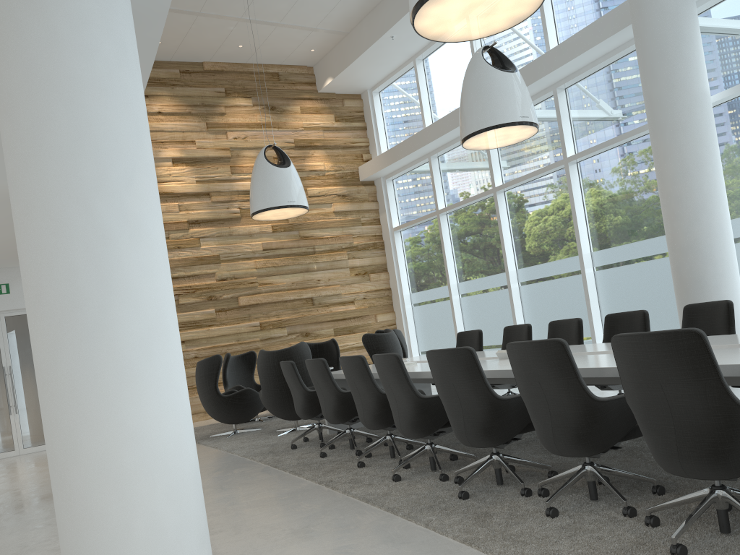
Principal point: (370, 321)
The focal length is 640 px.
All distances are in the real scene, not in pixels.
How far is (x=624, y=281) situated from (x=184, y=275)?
7.51 metres

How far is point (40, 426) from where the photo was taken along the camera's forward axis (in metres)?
10.7

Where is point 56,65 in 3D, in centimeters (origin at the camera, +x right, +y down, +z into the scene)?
(-136, -112, 279)

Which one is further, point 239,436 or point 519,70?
point 519,70

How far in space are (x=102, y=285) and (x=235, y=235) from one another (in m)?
9.63

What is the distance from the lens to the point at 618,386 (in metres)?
5.81

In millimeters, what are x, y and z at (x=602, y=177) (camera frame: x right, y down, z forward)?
(3241, -2015, 8938)

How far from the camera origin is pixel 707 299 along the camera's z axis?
22.5ft

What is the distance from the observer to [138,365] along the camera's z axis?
9.32 ft

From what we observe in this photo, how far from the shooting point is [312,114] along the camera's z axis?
1306 centimetres

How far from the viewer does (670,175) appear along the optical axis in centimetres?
699

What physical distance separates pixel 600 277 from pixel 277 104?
7.29 m

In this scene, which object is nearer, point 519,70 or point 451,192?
point 519,70

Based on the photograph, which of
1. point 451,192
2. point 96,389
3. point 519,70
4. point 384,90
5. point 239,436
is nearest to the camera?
point 96,389

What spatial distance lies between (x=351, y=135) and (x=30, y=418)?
8.09m

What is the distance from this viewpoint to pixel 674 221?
701 cm

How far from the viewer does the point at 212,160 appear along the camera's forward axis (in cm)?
1216

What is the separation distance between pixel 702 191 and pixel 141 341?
6.22m

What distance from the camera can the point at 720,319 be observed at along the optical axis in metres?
5.19

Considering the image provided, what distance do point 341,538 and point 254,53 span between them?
425 inches

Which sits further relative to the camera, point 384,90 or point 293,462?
point 384,90

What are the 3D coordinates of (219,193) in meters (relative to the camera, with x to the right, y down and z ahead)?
(-2.85, -2.44, 12.14)

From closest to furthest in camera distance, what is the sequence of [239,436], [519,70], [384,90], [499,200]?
[239,436] → [519,70] → [499,200] → [384,90]
